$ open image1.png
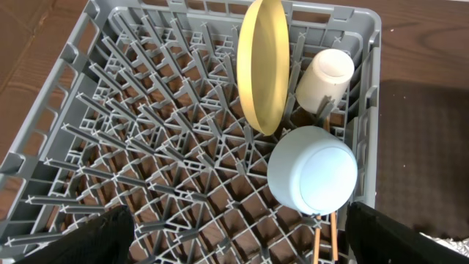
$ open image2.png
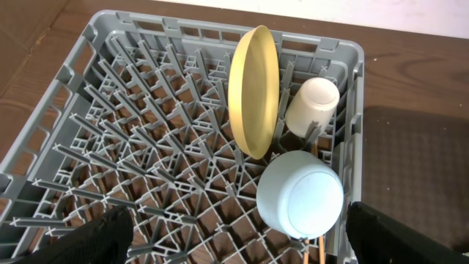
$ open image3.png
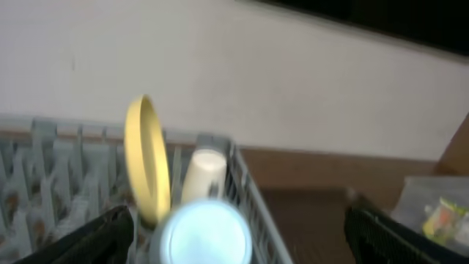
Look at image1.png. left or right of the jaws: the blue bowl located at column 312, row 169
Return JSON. {"answer": "right"}
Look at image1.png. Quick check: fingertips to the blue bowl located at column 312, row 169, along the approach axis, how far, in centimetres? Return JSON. {"answer_cm": 15.7}
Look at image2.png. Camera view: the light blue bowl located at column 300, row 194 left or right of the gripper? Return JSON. {"answer": "right"}
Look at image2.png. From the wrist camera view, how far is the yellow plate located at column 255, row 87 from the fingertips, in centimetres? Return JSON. {"answer_cm": 30.4}
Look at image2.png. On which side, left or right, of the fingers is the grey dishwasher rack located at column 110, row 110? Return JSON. {"answer": "left"}
